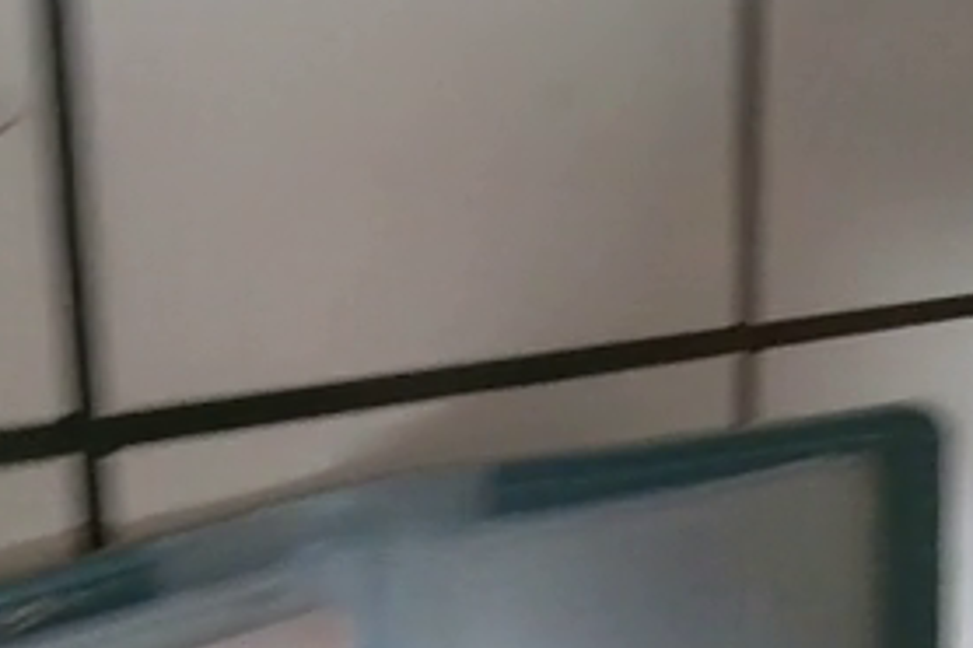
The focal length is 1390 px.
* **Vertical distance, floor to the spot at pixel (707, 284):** 0 cm
